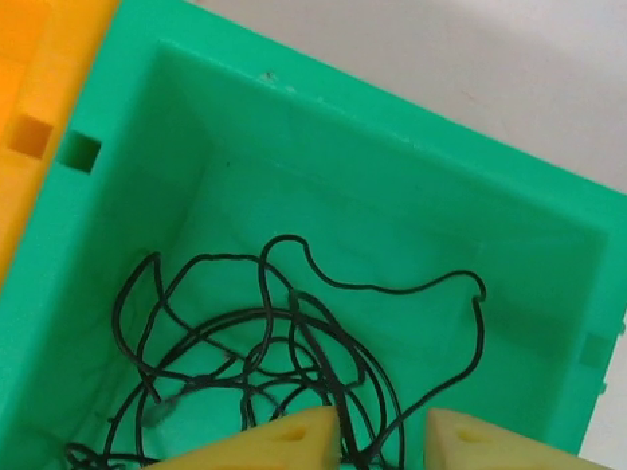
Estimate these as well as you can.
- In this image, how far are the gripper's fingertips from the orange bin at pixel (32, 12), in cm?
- 10.7 centimeters away.
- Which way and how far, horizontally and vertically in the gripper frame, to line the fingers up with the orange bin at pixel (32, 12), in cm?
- It's 7.1 centimeters to the left and 6.7 centimeters up in the gripper's frame.
